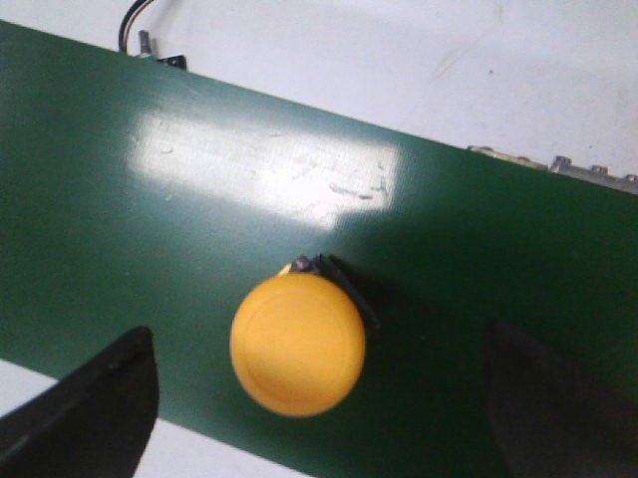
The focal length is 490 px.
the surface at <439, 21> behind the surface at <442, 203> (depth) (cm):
7.2
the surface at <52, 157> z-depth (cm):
22.7
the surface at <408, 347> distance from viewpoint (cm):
20.6
